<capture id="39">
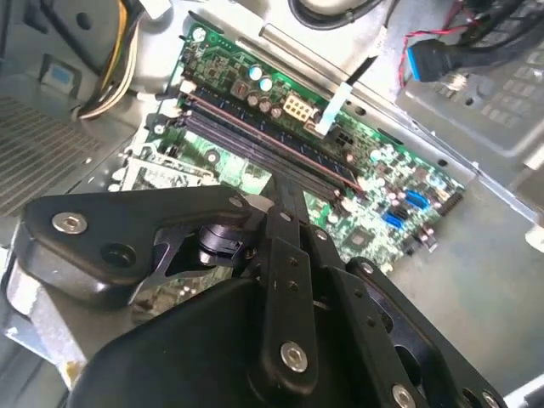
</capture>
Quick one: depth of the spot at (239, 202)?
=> 11.9cm
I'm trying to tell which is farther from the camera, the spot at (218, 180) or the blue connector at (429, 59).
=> The spot at (218, 180)
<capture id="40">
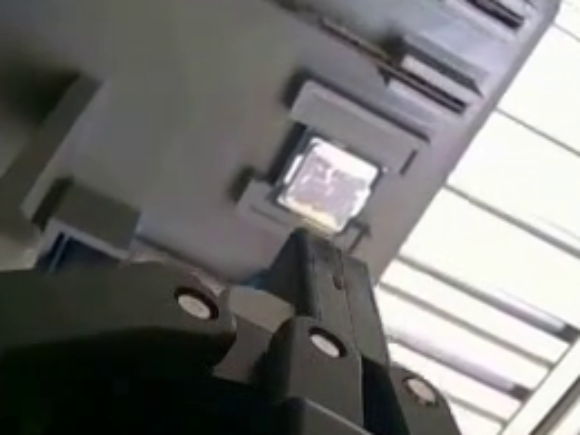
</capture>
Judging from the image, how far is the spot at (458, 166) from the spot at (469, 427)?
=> 14.4cm
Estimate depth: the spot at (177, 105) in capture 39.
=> 22.8cm
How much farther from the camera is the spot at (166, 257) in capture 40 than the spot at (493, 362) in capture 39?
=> 18.6cm
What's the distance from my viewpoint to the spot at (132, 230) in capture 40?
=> 36.4cm
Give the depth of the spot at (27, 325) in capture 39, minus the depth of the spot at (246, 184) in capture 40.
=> -30.0cm
